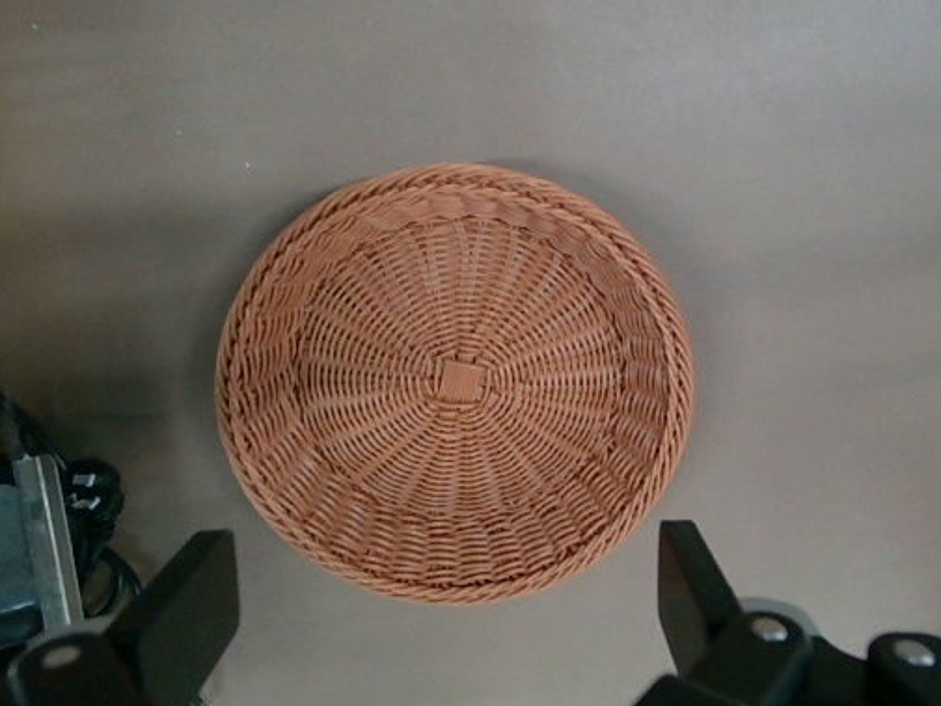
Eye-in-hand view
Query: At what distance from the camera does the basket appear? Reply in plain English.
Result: I'd say 48.3 cm.
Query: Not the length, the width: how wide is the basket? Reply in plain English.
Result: I'd say 28.8 cm.
